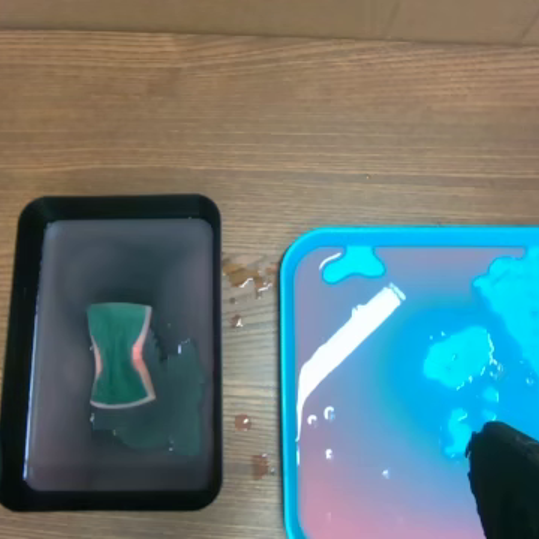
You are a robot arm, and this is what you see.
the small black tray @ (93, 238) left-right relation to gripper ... Left
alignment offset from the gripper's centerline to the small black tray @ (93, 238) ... Left 14.3 cm; down 11.1 cm
